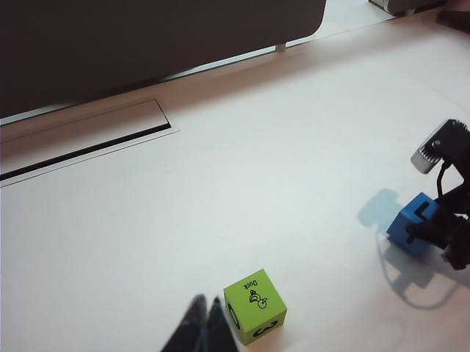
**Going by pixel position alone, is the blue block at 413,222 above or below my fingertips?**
Above.

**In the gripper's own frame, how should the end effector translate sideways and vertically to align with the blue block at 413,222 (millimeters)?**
219 mm right / 171 mm down.

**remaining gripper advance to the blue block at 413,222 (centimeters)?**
27.3 cm.

